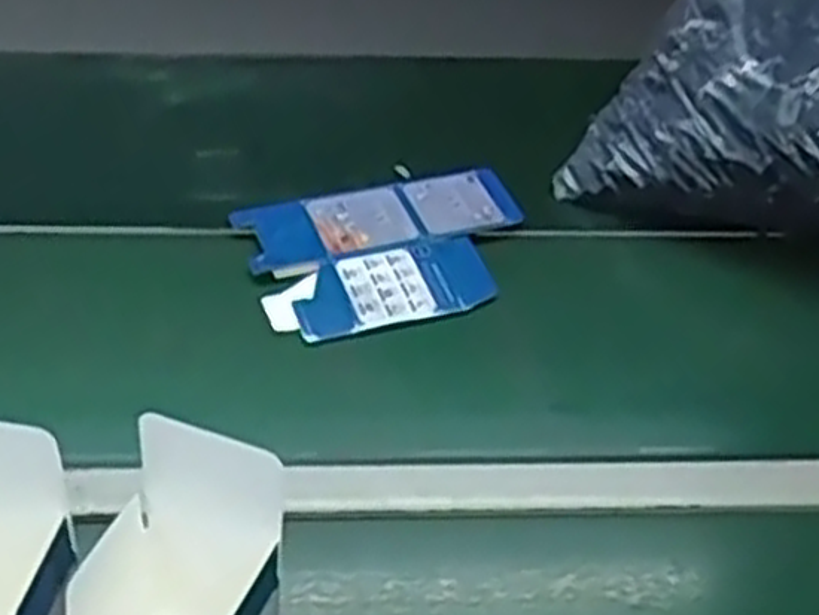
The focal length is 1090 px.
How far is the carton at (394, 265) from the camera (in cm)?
91.2
